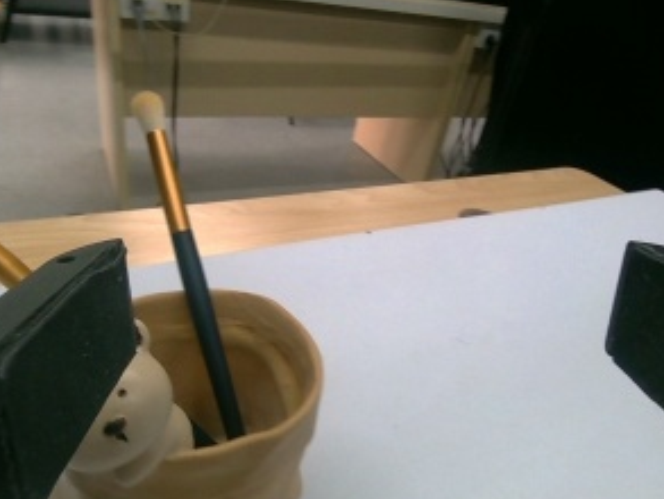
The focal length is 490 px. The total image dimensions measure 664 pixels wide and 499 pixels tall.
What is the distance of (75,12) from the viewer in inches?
118.56

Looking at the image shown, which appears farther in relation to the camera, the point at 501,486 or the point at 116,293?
the point at 501,486

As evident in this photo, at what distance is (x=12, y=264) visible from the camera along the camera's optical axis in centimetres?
12.4

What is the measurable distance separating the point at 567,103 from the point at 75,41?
3.190 metres

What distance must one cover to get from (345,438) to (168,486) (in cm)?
11.5

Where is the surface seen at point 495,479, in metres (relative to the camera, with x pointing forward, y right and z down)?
(0.218, 0.072, 0.102)

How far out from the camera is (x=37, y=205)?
5.156 feet

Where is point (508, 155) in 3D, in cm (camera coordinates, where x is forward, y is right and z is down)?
(149.8, 53.3, -28.4)

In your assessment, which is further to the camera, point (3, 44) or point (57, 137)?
point (3, 44)

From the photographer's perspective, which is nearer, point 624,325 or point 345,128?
point 624,325

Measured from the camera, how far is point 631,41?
46.36 inches

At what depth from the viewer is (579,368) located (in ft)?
0.950

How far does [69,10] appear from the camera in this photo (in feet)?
9.785

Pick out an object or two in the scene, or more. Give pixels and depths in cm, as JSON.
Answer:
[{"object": "dark-handled brush", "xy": [191, 282], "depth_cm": 16.2}]

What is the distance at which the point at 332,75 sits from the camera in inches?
63.36

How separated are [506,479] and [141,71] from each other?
4.614ft

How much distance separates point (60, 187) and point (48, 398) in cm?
188.0

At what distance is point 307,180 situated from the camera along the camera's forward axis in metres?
2.024
